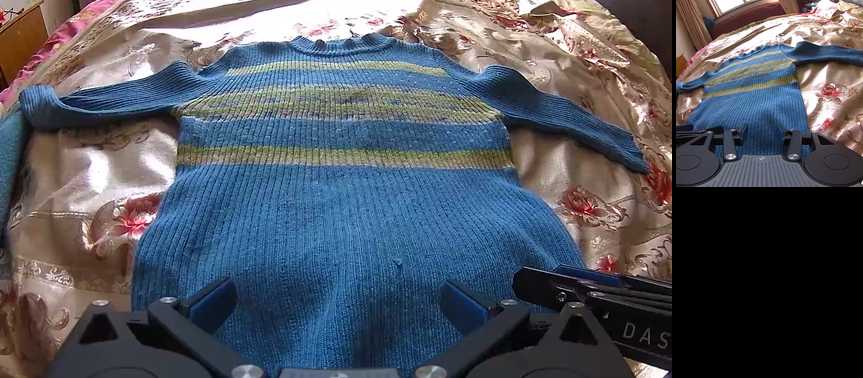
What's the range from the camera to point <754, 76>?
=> 32.0 centimetres
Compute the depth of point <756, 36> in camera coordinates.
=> 69.6 centimetres
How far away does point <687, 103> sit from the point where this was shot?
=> 34.2 centimetres
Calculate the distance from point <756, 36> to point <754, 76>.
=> 52.7 centimetres
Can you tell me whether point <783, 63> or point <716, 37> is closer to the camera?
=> point <783, 63>
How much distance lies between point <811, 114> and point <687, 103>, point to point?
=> 44.1 centimetres
